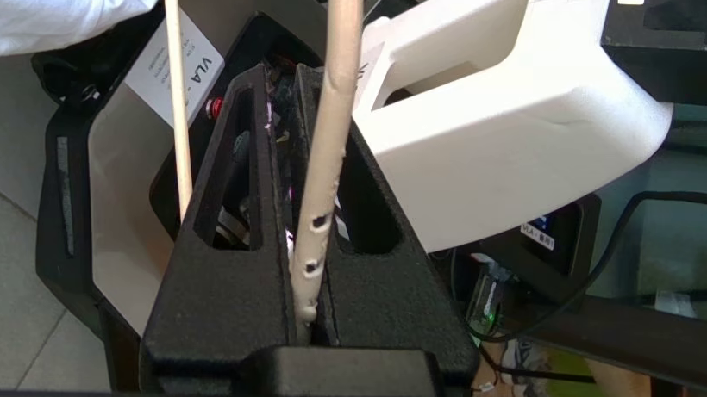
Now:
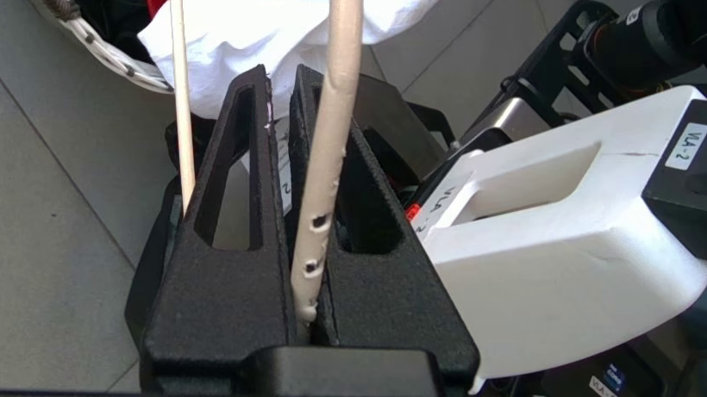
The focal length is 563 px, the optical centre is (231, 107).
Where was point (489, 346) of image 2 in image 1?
[433, 228]
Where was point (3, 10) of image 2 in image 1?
out of view
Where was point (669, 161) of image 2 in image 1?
out of view
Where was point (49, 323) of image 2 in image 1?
out of view
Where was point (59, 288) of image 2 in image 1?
out of view
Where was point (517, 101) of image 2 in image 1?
out of view
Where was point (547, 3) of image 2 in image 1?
out of view
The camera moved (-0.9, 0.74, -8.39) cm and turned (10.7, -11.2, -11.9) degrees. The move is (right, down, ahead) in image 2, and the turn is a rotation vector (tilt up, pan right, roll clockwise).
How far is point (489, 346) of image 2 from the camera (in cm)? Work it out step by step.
Same point in image 1: (433, 228)
Lens distortion: small
Corrected for the turn = (433, 228) rotated by (-10.7, 11.2, 11.9) degrees = (541, 421)
Shift in y = 421 - 346 = 75 px
Pixels from centre = 421 - 107 = 314 px
Depth = (focal length * move down - pixels from centre * move ahead) / shift = (563 * 0.74 - 314 * (-8.39)) / 75 = (416.62 - (-2634.46)) / 75 = 3051.08 / 75 = 40.7 cm
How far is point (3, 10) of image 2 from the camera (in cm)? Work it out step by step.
Same point in image 1: out of view, so can't triangulate
Depth ≈ 69.0 cm
